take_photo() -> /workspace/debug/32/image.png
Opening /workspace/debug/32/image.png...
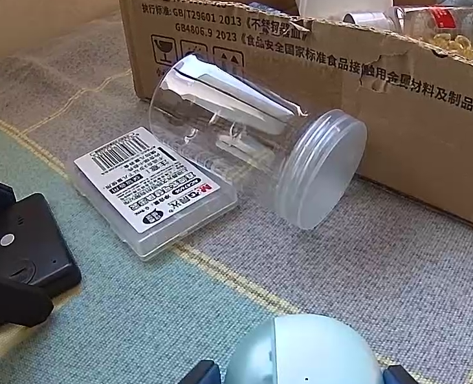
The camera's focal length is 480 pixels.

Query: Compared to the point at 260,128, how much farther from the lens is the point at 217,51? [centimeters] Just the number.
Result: 4.5
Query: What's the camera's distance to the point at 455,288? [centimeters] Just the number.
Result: 18.1
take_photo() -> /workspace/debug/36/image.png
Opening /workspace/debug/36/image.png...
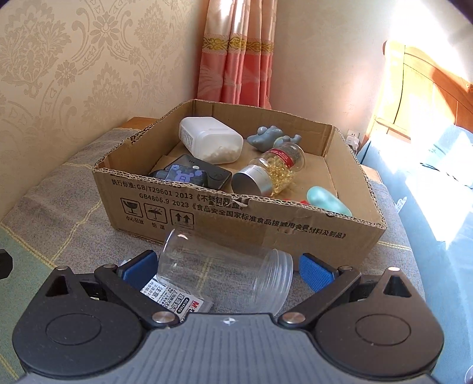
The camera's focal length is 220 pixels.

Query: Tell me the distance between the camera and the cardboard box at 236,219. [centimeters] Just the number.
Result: 16.0
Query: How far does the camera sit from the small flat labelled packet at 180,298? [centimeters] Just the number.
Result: 15.6
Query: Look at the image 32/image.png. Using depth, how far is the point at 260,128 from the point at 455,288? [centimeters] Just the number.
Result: 10.5
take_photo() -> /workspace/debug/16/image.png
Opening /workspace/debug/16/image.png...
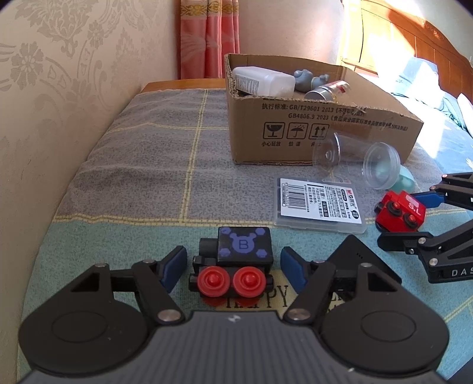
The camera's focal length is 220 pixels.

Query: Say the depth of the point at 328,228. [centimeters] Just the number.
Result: 17.4
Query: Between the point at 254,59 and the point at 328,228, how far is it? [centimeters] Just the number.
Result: 33.7
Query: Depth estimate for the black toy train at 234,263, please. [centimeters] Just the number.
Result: 12.7
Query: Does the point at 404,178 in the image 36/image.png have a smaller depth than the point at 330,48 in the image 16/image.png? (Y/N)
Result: Y
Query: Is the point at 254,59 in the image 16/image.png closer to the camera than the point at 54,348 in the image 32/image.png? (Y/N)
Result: N
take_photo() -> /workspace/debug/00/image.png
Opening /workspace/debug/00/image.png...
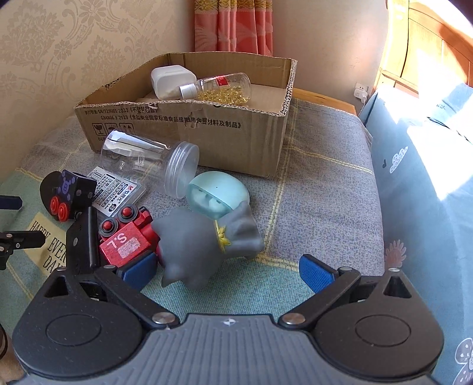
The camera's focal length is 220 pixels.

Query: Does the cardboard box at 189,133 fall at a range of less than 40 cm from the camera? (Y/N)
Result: Y
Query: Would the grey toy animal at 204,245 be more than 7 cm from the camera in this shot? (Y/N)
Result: Y
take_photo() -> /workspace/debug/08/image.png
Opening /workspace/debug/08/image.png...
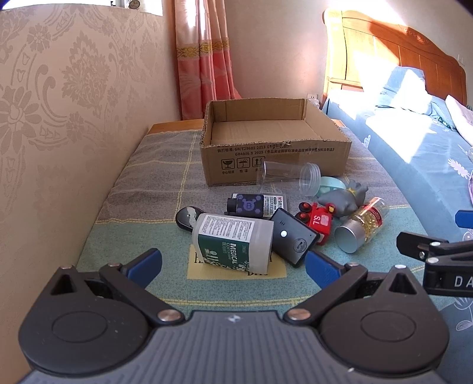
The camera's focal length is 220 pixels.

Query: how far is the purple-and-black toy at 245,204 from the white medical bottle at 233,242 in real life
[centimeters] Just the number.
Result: 7.6
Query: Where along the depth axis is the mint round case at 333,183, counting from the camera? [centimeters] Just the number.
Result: 33.4
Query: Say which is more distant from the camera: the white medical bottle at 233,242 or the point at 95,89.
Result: point at 95,89
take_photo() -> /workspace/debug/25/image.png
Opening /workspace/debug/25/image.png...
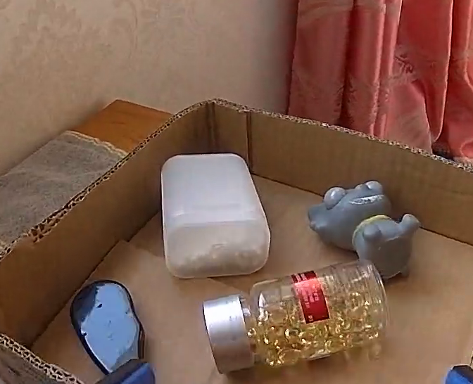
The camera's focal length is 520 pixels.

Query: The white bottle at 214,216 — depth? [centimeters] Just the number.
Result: 31.1
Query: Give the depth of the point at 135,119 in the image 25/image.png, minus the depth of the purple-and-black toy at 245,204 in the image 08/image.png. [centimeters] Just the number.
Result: 25.0
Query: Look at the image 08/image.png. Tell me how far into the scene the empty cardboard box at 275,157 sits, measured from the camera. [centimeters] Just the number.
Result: 33.6
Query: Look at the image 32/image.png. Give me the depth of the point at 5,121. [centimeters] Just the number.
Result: 32.0
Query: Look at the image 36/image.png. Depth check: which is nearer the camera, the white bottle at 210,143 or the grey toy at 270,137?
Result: white bottle
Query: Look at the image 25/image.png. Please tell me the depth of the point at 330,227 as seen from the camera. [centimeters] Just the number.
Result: 33.5
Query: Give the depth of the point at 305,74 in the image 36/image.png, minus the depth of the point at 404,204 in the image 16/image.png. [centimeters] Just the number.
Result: 92.5
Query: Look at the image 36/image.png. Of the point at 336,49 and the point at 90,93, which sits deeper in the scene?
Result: point at 336,49
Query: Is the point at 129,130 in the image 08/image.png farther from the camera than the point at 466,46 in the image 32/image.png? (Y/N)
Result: Y
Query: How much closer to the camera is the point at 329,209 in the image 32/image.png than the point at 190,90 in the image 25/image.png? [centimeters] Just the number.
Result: 50.6
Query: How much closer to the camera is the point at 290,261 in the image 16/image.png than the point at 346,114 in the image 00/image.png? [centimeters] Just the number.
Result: 21.1
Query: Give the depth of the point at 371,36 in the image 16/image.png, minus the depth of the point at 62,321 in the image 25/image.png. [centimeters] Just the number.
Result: 56.5
